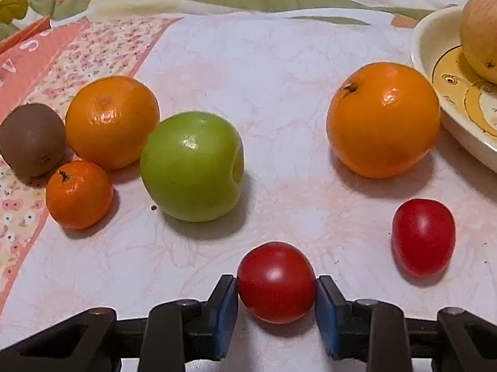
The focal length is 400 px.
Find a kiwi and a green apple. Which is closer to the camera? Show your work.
Kiwi: at (30, 137), depth ~ 21.7 cm
Green apple: at (192, 156), depth ~ 17.1 cm
Depths: 17.1 < 21.7
Answer: green apple
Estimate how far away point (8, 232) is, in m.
0.21
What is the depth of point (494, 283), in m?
0.17
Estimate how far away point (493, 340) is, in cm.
7.4
